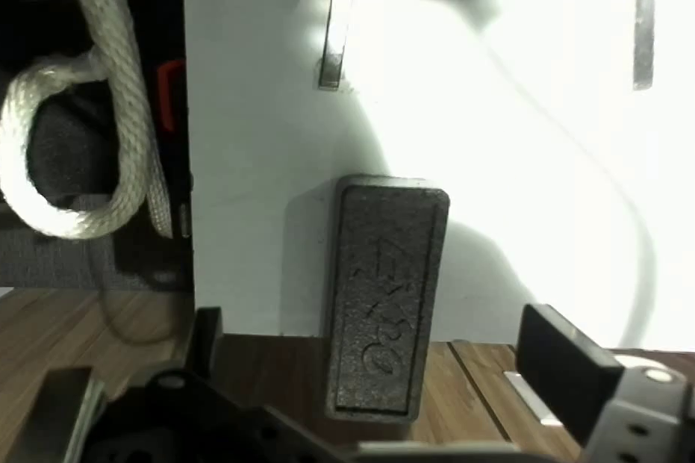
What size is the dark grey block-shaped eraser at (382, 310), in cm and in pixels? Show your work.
Real size ≈ 12.8 cm
Edges: (373, 421), (394, 177)
Size in the image = √((394 − 373)² + (421 − 177)²) = 245 px
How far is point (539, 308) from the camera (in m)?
0.15
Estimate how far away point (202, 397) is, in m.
0.11
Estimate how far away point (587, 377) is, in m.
0.13
